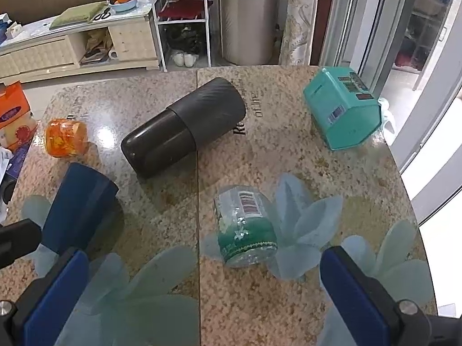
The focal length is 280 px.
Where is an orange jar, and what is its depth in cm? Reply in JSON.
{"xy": [67, 137], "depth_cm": 38.7}
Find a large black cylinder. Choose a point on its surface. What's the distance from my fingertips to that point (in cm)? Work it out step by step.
Where the fingertips would meet: at (208, 245), depth ≈ 12.9 cm
Large black cylinder: at (207, 113), depth ≈ 37.0 cm
Ahead = object depth - fingertip depth = 37.0 - 12.9 = 24.1 cm
Right of the fingertips ≈ 0.0 cm
Down from the fingertips ≈ -11.2 cm
Distance = √(ahead² + right² + down²) = √(24.1² + 0.0² + (-11.2)²) = 26.6 cm
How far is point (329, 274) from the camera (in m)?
0.101
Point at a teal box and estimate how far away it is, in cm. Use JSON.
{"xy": [342, 105], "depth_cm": 33.7}
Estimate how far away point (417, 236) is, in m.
0.311
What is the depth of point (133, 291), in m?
0.306
